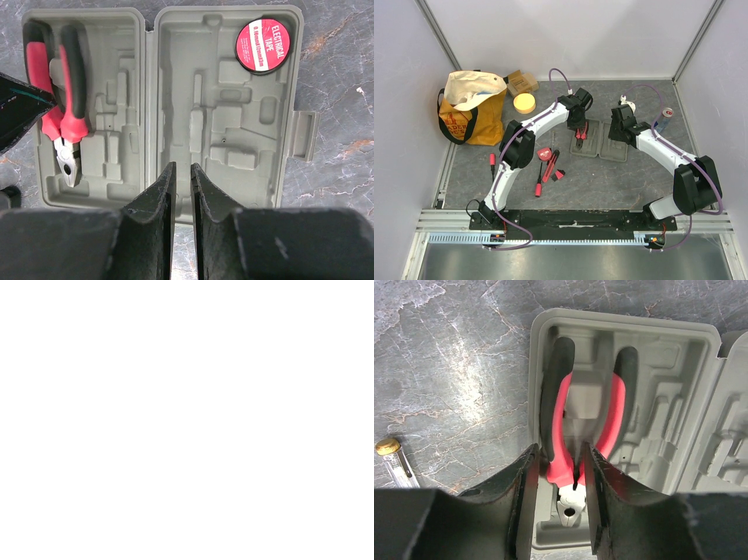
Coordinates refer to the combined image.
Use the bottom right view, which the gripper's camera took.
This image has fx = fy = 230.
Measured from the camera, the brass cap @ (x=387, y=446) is 15.5 centimeters away.
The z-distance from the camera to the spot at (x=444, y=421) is 16.5 centimeters.
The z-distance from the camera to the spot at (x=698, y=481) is 23.1 centimeters.
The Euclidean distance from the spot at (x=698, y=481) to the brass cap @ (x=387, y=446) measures 27.2 centimeters.
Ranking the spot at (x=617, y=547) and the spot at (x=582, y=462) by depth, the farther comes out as the spot at (x=582, y=462).
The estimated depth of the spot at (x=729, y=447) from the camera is 19.8 centimeters.
